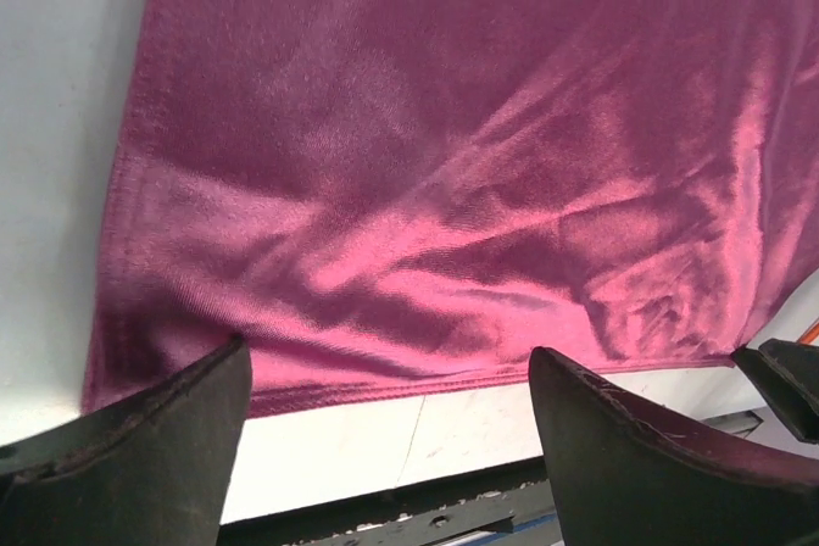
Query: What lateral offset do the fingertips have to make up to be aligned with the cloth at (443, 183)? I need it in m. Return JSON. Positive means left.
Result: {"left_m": -0.017}
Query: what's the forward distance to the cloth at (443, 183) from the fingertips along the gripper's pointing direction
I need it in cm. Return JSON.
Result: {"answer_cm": 4.1}
